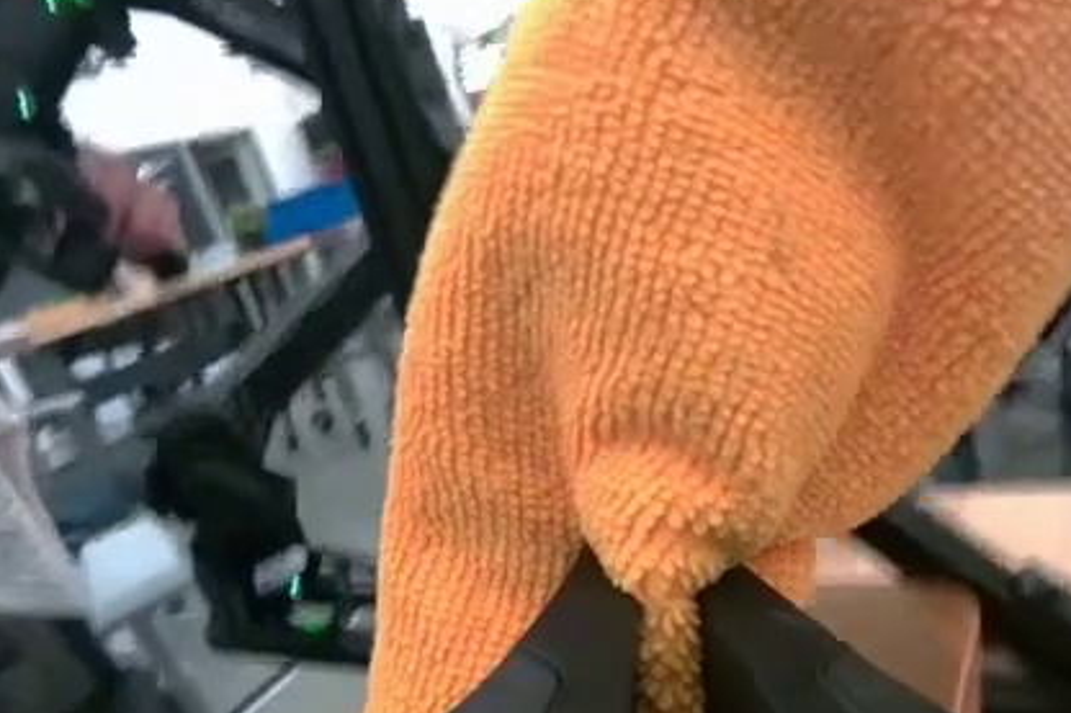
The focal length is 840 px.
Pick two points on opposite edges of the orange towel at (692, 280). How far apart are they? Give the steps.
Actual size ≈ 7.2 cm
Endpoints: (469, 137), (948, 445)
Size in pixels = √((948 - 469)² + (445 - 137)²) = 569 px
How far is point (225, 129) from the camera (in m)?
2.964
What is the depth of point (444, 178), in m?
0.293
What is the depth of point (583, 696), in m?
0.068
